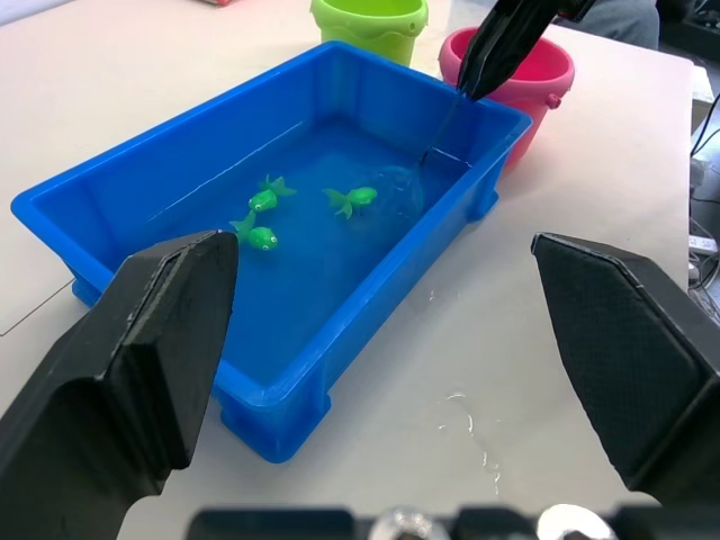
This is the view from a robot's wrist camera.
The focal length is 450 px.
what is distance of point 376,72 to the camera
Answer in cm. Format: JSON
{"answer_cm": 36.5}
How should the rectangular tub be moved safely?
Keep it level and move it slowly.
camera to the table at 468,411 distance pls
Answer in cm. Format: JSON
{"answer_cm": 24.7}
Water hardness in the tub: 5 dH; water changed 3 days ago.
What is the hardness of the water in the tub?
5 dH
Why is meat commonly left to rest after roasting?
Resting helps the meat retain its juices when it is carved.
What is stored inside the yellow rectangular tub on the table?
The rectangular tub is blue rather than yellow, and it holds water and small green toy fish.
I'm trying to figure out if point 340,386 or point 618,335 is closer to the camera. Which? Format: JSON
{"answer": "point 618,335"}
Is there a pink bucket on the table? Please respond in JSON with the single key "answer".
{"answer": "yes"}
